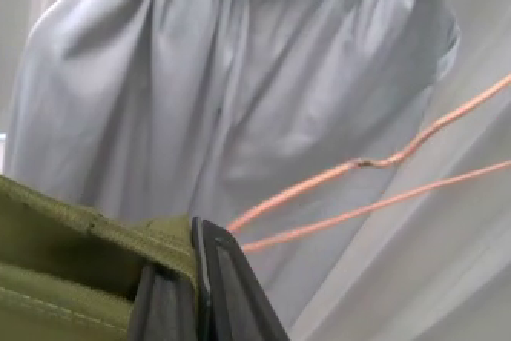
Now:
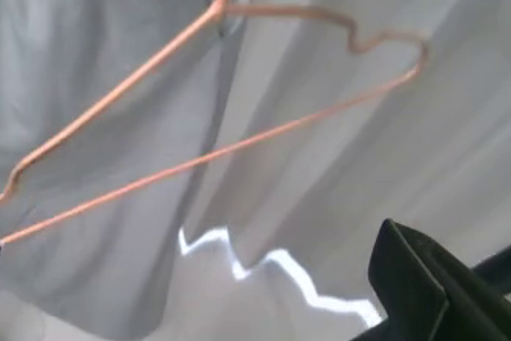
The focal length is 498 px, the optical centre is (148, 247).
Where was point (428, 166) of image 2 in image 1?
out of view
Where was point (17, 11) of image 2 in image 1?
[360, 22]
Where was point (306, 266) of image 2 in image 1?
out of view
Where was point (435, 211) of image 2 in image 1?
out of view
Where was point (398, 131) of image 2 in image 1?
out of view
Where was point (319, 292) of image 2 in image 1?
out of view
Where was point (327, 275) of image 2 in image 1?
out of view
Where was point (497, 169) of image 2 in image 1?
out of view
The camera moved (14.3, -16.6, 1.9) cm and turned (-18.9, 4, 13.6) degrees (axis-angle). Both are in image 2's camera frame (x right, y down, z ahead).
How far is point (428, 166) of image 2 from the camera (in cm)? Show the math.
In image 1: out of view, so can't triangulate
Depth ~ 89.7 cm
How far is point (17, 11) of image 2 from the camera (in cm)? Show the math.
In image 1: (360, 22)
Lens distortion: small
Corrected for the turn = (360, 22) rotated by (18.9, -4, -13.6) degrees = (276, -265)
Disparity in y = -265 - 11 = -276 px
Pixels from centre = -265 - 247 = -512 px
Depth = (focal length * move down - pixels from centre * move ahead) / disparity = (498 * (-16.6) - (-512) * 1.9) / (-276) = (-8266.8 - (-972.8)) / (-276) = -7294 / (-276) = 26.4 cm
